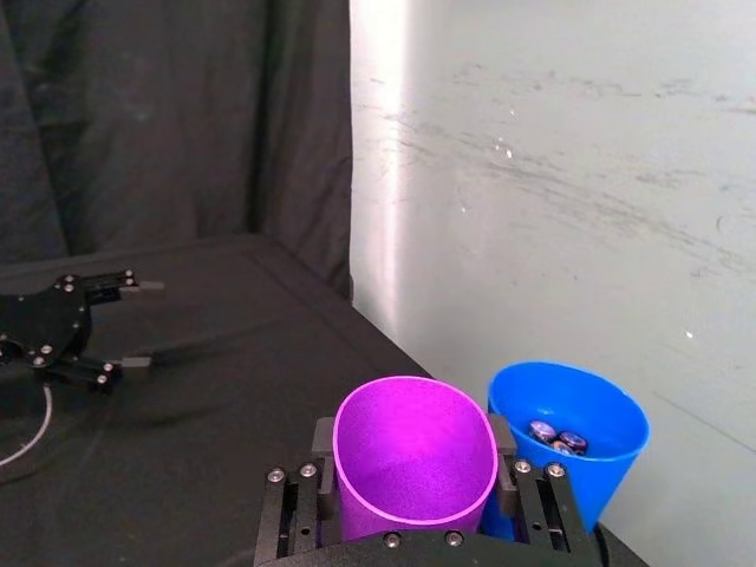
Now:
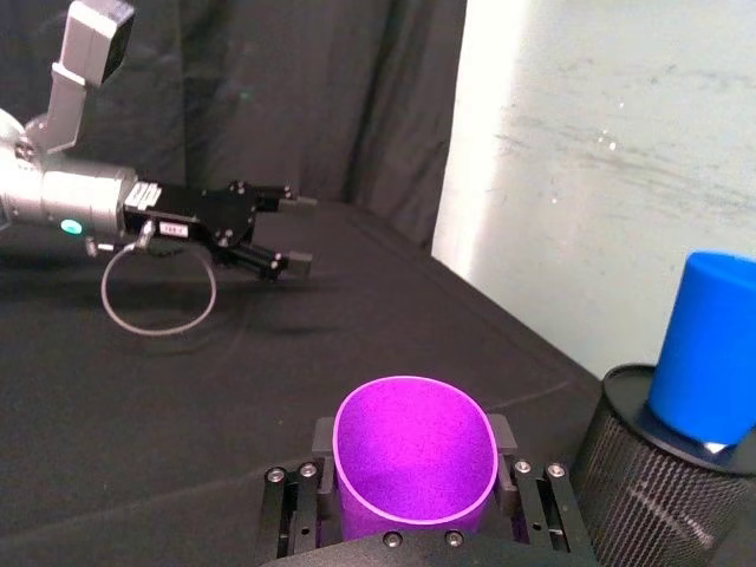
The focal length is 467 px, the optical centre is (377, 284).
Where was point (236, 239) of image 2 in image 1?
[56, 354]
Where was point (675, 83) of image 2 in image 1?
[557, 90]
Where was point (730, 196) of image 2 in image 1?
[618, 205]
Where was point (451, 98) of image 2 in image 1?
[347, 112]
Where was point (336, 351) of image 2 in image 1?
[207, 440]
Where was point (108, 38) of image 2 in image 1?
out of view
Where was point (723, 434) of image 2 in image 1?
out of view
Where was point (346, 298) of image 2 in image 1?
[231, 364]
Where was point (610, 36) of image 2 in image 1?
[493, 40]
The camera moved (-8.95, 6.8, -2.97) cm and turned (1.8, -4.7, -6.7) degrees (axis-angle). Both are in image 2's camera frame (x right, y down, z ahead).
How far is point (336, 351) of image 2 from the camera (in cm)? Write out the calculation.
In image 1: (207, 440)
Lens distortion: small
Corrected for the turn = (207, 440) rotated by (-1.8, 4.7, 6.7) degrees = (230, 433)
Disparity in x = 230 − 336 = -106 px
Pixels from centre = 230 − 377 = -147 px
Depth = (focal length × move right − pixels from centre × move ahead) ÷ disparity = (467 × (-8.95) − (-147) × (-2.97)) ÷ (-106) = (-4179.65 − 436.59) ÷ (-106) = -4616.24 ÷ (-106) = 43.5 cm
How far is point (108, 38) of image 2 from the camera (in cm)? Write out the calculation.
In image 1: out of view, so can't triangulate
Depth ≈ 26.7 cm
